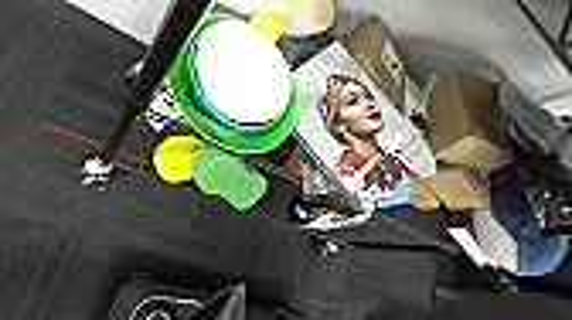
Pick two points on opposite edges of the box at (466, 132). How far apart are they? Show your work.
Physical size ≈ 18.4 cm
Endpoints: (452, 75), (475, 164)
Size in pixels = sqrt((475 - 452)^2 + (164 - 75)^2) = 92 px
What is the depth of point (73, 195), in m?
0.831
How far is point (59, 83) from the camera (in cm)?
84.6
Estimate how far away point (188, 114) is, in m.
0.392
